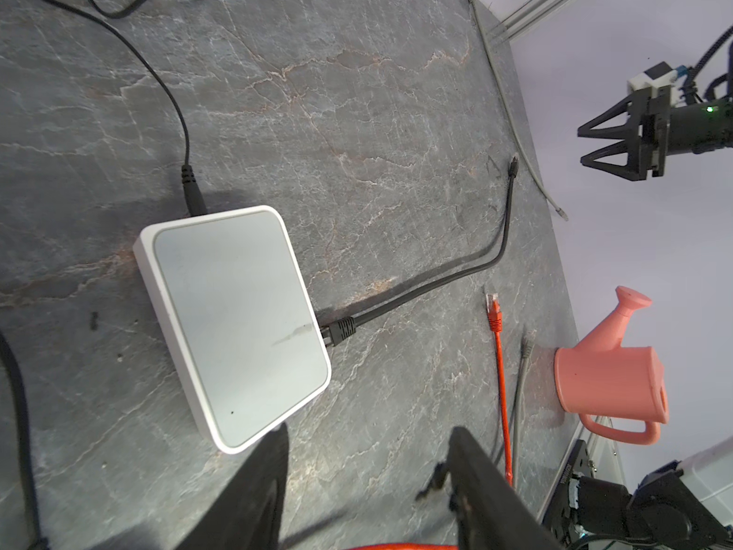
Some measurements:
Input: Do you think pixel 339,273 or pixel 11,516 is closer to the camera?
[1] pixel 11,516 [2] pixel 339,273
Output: [1] pixel 11,516
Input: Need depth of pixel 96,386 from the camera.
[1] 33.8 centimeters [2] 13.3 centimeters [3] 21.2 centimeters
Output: [2] 13.3 centimeters
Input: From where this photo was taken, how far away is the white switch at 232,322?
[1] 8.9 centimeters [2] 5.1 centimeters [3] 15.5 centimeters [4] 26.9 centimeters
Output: [3] 15.5 centimeters
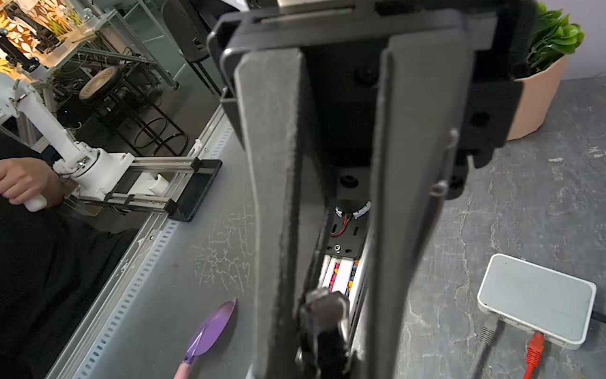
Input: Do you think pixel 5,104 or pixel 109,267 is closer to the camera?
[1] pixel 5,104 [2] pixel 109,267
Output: [1] pixel 5,104
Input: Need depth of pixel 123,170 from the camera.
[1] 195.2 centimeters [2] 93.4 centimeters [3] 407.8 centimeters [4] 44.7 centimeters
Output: [2] 93.4 centimeters
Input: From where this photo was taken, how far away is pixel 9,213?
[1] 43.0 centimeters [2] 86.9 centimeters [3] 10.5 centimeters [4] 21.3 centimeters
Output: [2] 86.9 centimeters
